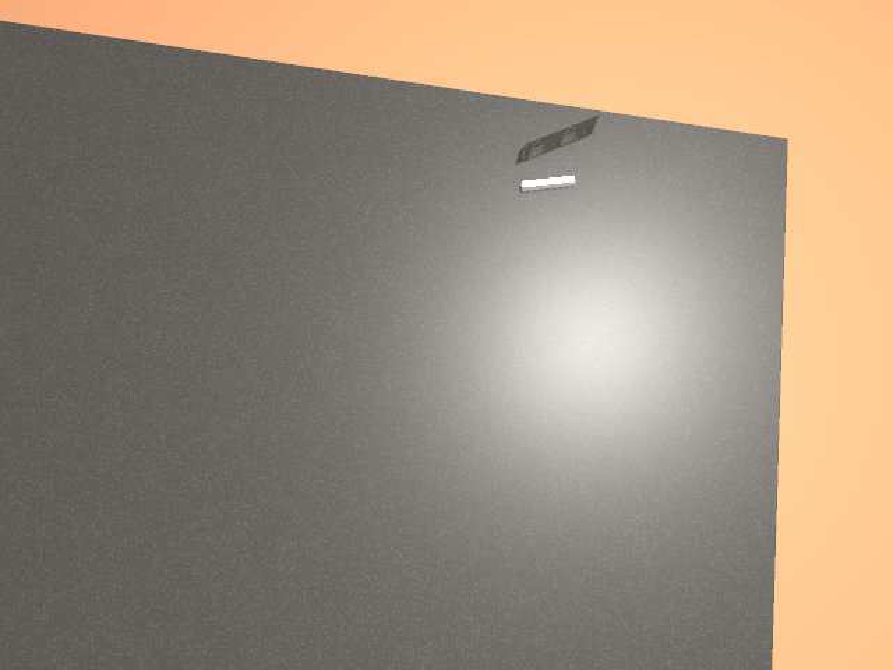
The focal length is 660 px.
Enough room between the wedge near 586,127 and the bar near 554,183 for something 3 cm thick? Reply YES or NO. YES.
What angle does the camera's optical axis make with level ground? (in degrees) 72
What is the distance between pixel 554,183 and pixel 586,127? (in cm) 12
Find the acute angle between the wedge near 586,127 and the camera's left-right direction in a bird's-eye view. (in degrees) 24
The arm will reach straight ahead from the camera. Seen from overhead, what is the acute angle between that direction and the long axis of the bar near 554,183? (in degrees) 85
